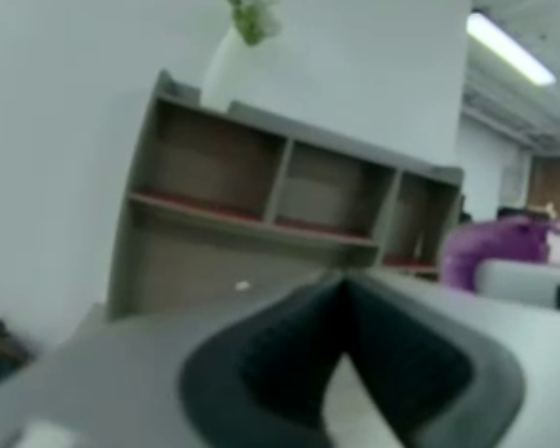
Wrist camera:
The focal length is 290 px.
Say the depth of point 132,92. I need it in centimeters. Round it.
about 65 cm
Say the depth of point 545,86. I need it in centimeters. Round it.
about 223 cm
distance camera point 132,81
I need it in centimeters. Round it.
about 64 cm
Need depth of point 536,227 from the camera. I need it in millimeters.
about 148 mm
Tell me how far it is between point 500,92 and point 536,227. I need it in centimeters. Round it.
about 411 cm
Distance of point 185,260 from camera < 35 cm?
no
